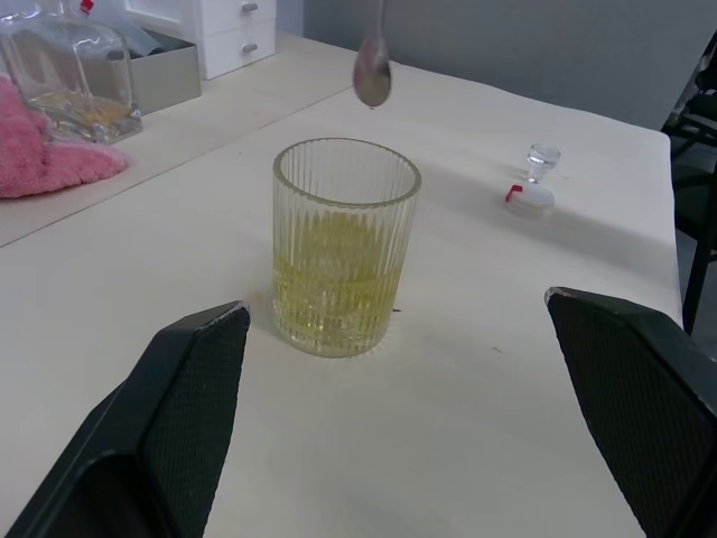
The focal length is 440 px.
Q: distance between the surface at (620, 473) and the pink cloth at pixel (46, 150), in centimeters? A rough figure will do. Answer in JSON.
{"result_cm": 40}
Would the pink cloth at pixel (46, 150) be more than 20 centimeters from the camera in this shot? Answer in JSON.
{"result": true}
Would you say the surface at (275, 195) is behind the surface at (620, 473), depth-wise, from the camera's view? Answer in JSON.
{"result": true}
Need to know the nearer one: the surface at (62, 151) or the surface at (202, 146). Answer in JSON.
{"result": "surface at (62, 151)"}
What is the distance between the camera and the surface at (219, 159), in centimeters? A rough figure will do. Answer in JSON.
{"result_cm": 39}
